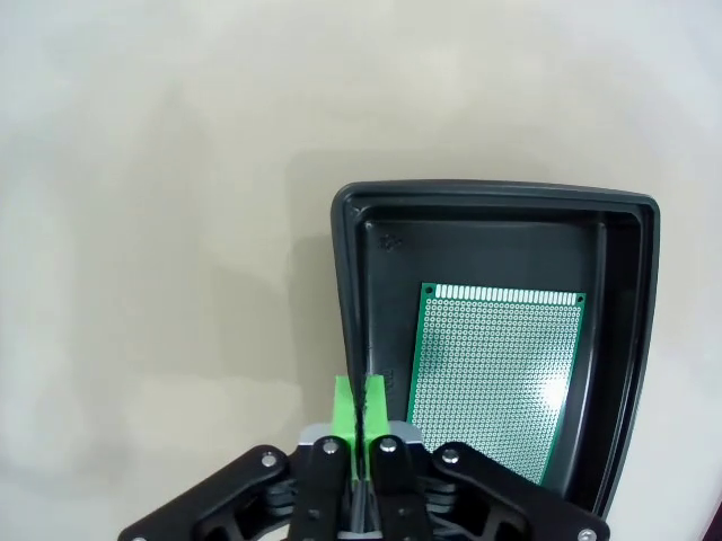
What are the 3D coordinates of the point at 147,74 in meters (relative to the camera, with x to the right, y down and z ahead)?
(-0.094, -0.089, 0.146)

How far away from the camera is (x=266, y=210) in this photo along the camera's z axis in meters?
0.159

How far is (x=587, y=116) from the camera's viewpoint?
16.0 cm

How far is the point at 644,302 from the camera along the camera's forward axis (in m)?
0.146

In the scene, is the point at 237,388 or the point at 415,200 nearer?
the point at 415,200

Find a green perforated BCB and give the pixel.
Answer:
(495, 375)

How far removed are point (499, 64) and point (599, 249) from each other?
96 mm

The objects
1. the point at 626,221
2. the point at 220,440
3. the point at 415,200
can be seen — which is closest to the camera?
the point at 415,200

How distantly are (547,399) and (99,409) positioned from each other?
223 millimetres

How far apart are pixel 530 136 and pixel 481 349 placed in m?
0.096

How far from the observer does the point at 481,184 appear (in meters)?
0.128

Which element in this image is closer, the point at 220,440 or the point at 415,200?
the point at 415,200

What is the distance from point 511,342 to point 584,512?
4.14 inches

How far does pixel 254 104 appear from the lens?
152 millimetres

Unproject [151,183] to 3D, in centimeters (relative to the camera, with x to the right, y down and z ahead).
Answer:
(-8.9, -3.9, 15.4)

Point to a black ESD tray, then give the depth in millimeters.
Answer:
[350,282], 126 millimeters

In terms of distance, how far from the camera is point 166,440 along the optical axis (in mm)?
171

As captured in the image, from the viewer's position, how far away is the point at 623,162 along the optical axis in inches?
6.44

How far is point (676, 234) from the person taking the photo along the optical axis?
171 mm
